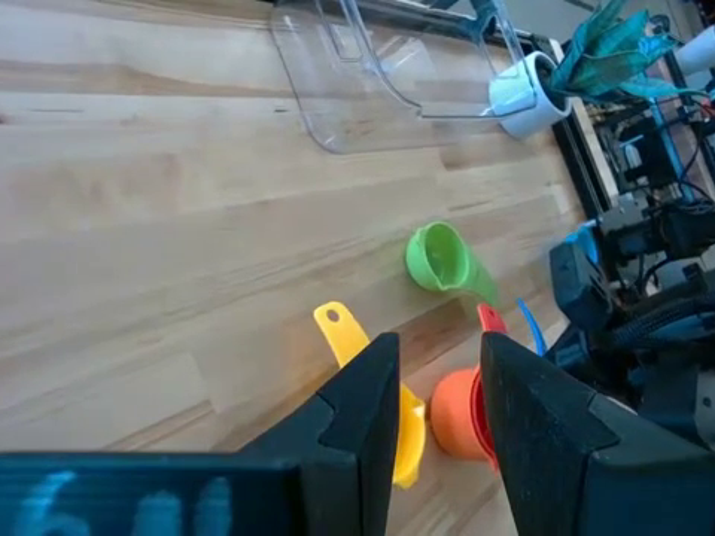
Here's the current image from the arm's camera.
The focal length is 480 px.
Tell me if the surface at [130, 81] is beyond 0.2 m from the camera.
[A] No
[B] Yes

B

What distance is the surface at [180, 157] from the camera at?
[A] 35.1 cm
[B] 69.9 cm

A

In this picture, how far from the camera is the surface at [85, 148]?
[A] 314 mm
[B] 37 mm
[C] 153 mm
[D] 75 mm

A

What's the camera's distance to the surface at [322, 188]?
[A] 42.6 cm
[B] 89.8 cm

A

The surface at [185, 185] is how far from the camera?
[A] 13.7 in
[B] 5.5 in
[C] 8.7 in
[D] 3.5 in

A

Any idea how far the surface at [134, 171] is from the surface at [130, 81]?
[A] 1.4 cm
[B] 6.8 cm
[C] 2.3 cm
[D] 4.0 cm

B

